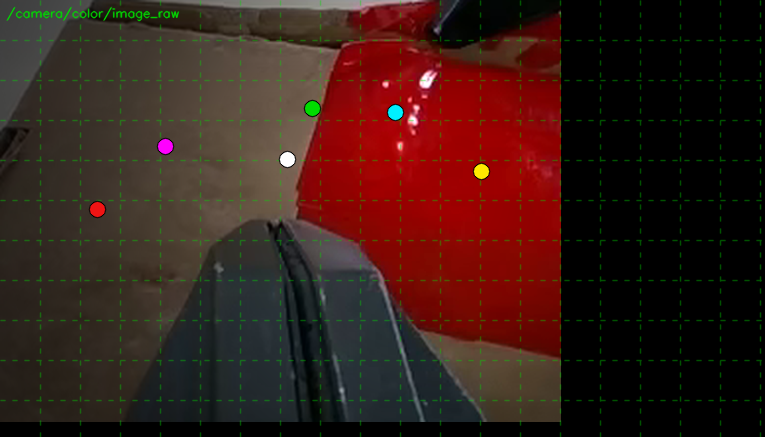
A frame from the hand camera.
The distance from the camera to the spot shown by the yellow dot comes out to 0.117 meters.
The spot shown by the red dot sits 0.117 meters from the camera.
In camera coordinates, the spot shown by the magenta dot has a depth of 0.123 meters.
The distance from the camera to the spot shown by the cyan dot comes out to 0.124 meters.
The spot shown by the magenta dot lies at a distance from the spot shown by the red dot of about 0.015 meters.
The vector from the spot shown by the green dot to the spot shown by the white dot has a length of 0.011 meters.
